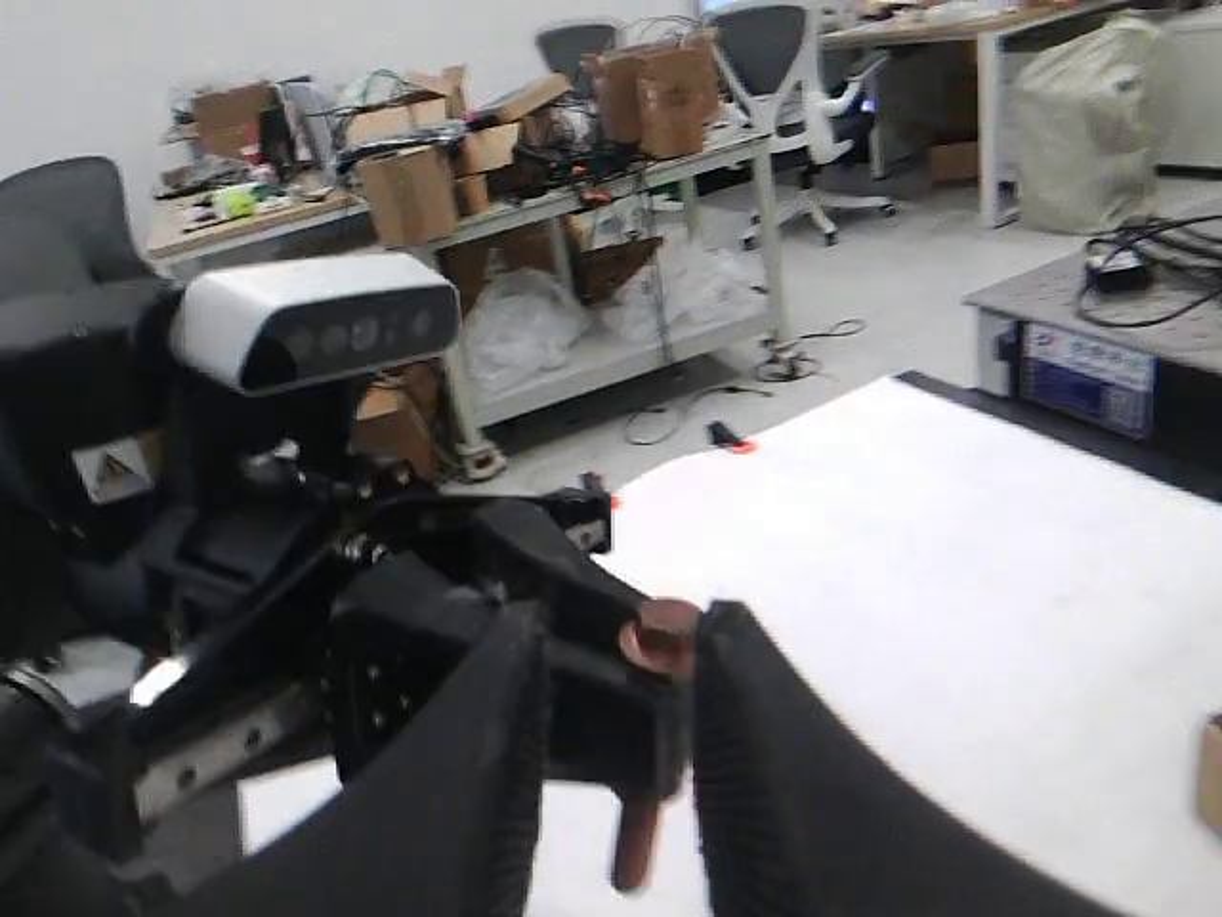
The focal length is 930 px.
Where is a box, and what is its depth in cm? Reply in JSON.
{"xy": [409, 186], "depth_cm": 212.6}
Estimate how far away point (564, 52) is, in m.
3.486
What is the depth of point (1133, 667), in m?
0.491
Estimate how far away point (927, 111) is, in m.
4.029
